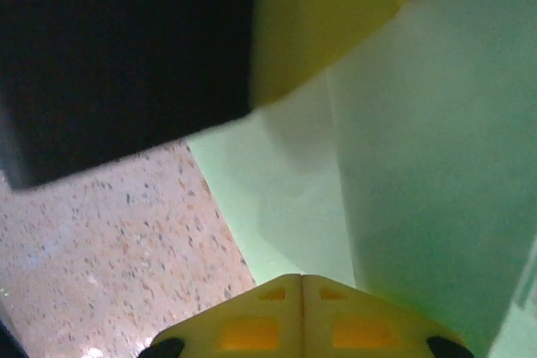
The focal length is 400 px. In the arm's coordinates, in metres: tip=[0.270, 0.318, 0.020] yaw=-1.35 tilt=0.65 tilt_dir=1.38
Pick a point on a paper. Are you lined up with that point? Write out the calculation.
Paper: at (458, 157)
Where the gripper would land, going straight down: (326, 277)
Offset right in the picture: about 0.031 m
Offset up in the picture: about 0.036 m
Picture right, in the arm's axes = (cos(yaw), sin(yaw)) = (cos(-1.35), sin(-1.35)) = (0.219, -0.976)
Picture up, in the arm's axes = (-sin(yaw), cos(yaw)) = (0.976, 0.219)
Move = offset right * picture right + offset up * picture up = 0.031 * (0.219, -0.976) + 0.036 * (0.976, 0.219) = (0.042, -0.022) m
Goal = tip + move = (0.270, 0.318) + (0.042, -0.022) = (0.312, 0.296) m
Length of the move = sqrt(0.042^2 + (-0.022)^2) = 0.047 m
Lined up (within 0.02 m)? 0.047 >= 0.02, so no
